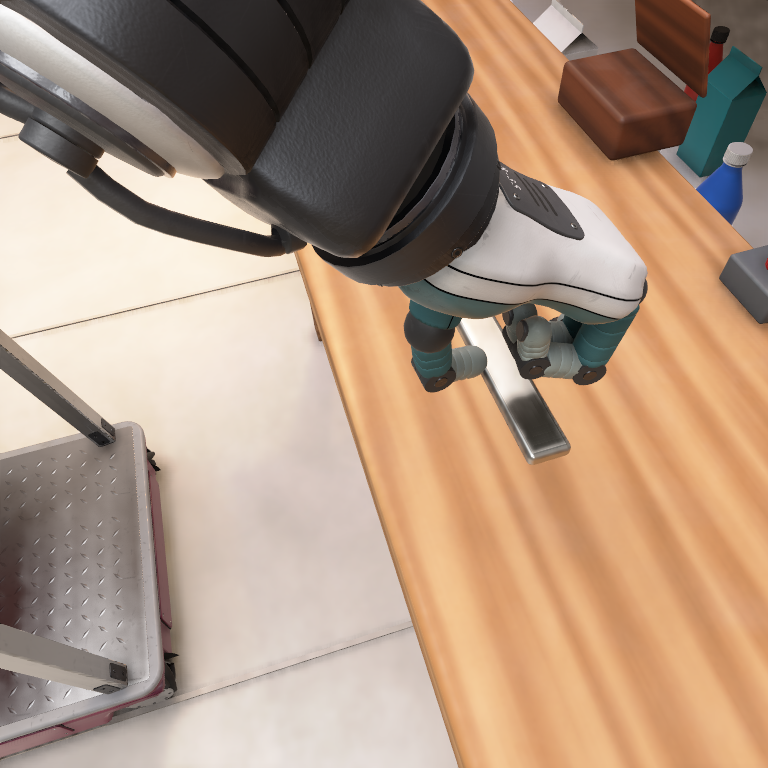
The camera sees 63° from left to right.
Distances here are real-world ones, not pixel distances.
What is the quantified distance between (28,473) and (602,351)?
1251 millimetres

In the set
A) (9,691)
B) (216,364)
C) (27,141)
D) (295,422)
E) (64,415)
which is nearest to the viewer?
(27,141)

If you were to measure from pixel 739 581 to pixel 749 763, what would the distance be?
10.4 centimetres

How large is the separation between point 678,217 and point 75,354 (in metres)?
1.46

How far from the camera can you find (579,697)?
368 mm

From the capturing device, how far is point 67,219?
6.320 feet

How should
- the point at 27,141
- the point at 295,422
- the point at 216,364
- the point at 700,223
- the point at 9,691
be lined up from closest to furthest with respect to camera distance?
the point at 27,141, the point at 700,223, the point at 9,691, the point at 295,422, the point at 216,364

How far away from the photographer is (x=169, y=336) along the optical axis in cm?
162.4

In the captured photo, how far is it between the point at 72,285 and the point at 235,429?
71.6 centimetres

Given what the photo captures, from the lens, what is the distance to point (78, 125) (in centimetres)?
12.5

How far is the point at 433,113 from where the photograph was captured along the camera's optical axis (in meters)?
0.16

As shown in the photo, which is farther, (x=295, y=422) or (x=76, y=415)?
(x=295, y=422)

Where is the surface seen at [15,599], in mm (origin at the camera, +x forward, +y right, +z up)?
(1077, -630, -368)

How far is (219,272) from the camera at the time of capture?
1.76 metres

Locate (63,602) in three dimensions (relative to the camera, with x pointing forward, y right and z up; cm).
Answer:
(107.1, -54.4, -37.1)

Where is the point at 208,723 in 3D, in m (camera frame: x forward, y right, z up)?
(1.088, -0.303, -0.586)

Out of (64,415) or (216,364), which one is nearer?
(64,415)

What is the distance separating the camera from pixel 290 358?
156.4 cm

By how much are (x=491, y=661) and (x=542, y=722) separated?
0.04m

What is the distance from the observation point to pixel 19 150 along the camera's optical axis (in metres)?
2.16

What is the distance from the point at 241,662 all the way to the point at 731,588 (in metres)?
0.96

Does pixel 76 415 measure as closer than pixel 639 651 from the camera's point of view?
No

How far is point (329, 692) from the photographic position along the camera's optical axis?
1.11 meters
